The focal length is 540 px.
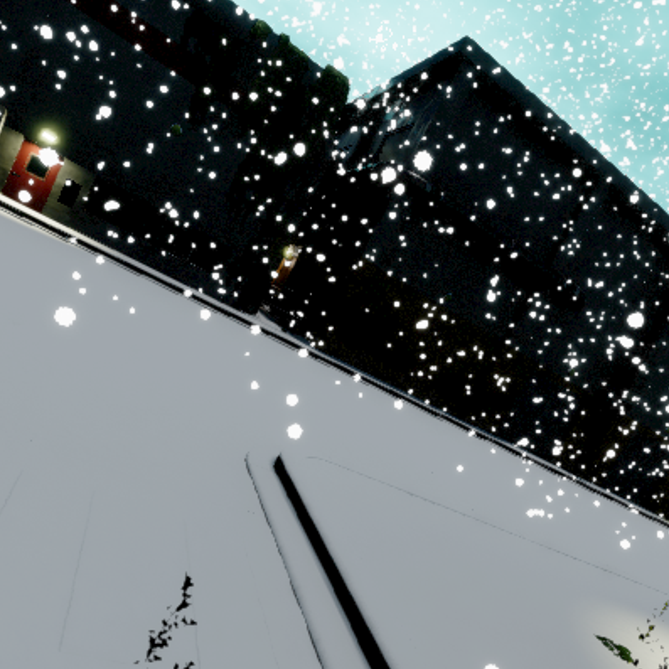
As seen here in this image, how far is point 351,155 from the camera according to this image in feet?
118

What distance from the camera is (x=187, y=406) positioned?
8201 mm

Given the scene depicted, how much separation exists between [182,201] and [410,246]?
1113 cm

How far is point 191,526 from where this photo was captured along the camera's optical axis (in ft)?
15.6

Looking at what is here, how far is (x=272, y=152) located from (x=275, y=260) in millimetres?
4829

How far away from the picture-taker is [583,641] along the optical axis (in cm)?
606

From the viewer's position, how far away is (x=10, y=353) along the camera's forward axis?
6761 mm

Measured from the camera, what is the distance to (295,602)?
4379mm

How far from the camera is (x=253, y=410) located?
395 inches

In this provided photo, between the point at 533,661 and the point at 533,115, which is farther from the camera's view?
the point at 533,115

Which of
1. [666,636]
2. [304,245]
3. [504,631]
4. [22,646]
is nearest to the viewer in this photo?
[22,646]

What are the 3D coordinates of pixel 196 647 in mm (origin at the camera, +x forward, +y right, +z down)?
(3309, -897, 2038)

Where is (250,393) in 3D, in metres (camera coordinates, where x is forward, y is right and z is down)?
(11.25, -1.77, 1.28)

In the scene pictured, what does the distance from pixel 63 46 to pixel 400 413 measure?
1883cm

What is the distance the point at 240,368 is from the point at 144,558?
953 centimetres

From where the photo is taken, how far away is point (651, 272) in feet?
108

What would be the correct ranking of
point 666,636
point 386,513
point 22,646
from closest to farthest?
1. point 22,646
2. point 386,513
3. point 666,636

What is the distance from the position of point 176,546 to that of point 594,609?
650cm

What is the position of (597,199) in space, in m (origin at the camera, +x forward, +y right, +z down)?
(30.08, 14.27, -7.15)

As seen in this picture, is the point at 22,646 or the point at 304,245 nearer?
the point at 22,646

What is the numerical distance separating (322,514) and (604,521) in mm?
19227

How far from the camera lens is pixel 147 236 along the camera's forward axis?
74.1 feet

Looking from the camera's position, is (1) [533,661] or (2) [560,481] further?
(2) [560,481]
